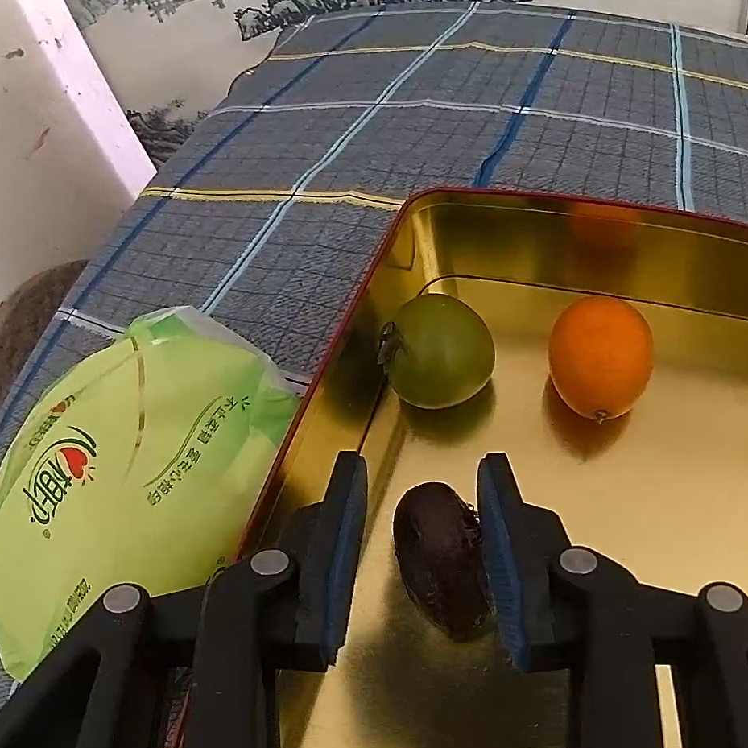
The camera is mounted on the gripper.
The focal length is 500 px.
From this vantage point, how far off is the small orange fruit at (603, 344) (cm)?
approx. 14.0 cm
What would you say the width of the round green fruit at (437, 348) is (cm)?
approx. 3.5 cm
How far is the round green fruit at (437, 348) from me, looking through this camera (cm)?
approx. 15.0 cm
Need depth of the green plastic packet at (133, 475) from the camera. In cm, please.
approx. 11.2 cm
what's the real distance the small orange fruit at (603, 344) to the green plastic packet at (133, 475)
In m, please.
approx. 0.137 m
